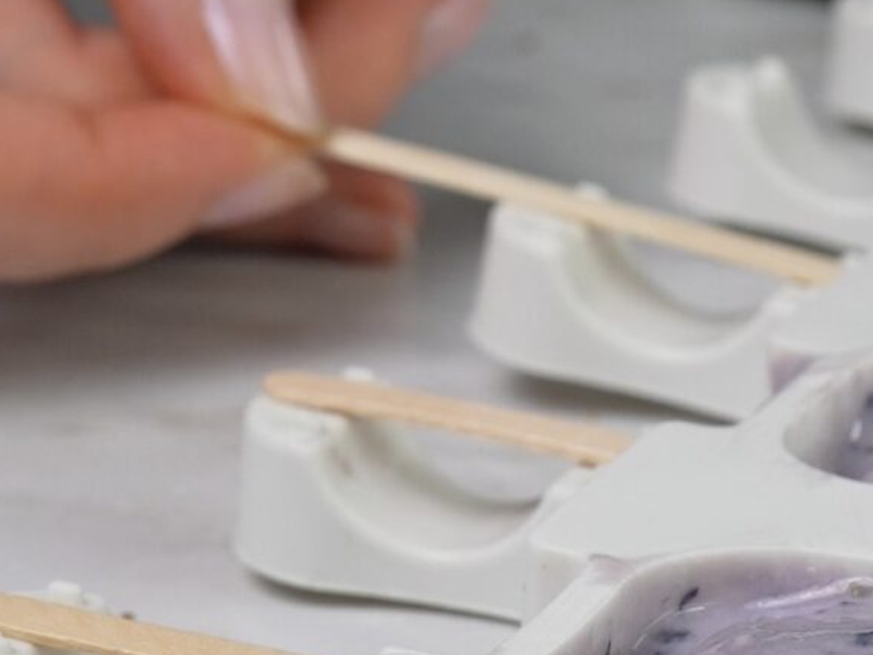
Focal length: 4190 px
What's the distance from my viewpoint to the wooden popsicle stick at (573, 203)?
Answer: 51.1 centimetres
